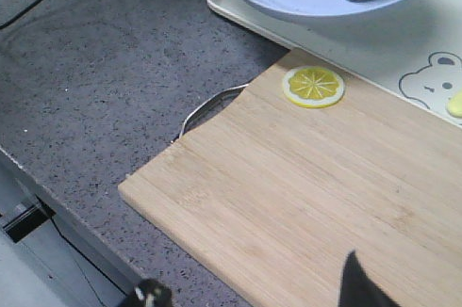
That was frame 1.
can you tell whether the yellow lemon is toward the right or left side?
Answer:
right
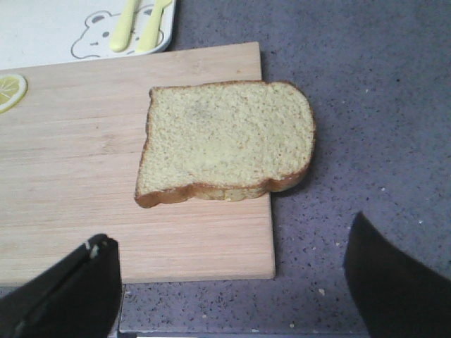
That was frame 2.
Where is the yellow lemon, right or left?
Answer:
left
